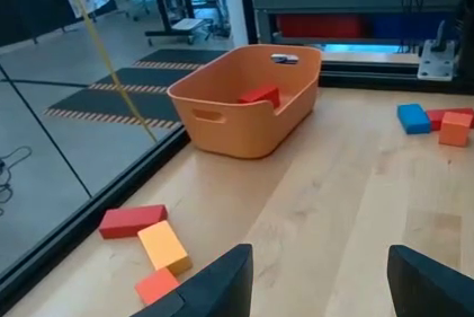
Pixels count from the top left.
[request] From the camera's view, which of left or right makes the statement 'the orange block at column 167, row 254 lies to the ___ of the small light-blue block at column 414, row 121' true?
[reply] left
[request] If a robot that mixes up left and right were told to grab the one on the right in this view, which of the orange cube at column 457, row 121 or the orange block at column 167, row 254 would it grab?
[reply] the orange block
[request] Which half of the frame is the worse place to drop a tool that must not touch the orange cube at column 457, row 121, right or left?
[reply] right
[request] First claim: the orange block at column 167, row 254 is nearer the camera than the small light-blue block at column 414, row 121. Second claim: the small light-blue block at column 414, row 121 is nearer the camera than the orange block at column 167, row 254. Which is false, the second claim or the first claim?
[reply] the second claim
